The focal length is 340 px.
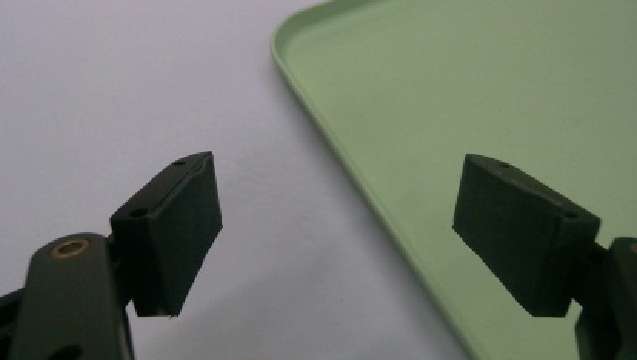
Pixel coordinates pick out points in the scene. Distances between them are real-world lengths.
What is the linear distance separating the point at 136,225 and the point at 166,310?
0.83 inches

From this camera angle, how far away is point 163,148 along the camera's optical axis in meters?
0.180

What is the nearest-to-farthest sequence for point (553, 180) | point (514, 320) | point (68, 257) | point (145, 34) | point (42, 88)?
point (68, 257), point (514, 320), point (553, 180), point (42, 88), point (145, 34)

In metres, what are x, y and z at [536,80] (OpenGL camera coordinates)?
(0.126, 0.057, -0.193)

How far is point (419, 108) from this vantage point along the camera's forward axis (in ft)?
0.608

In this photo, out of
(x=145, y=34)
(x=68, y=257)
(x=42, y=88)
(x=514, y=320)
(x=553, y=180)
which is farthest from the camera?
(x=145, y=34)

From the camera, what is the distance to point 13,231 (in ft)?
0.523

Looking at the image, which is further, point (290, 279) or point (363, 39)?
point (363, 39)

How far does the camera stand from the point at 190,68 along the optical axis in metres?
0.209

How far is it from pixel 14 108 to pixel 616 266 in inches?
11.02

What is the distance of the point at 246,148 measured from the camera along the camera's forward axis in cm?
17.8

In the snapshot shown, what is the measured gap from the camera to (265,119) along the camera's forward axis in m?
0.188

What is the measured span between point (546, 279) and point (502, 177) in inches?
1.05

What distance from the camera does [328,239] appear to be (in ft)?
0.504

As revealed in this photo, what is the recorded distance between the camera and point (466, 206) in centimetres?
10.4

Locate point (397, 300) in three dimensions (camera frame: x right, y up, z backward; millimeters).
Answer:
(33, -51, -140)

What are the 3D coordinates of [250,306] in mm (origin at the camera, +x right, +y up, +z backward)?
(-29, -53, -140)

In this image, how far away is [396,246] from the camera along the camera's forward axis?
0.495 ft

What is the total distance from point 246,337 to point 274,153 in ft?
0.293

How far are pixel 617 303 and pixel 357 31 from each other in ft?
0.652

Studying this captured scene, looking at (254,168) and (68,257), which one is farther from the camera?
(254,168)

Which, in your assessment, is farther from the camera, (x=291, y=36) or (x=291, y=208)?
(x=291, y=36)

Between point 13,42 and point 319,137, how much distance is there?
22.5 cm
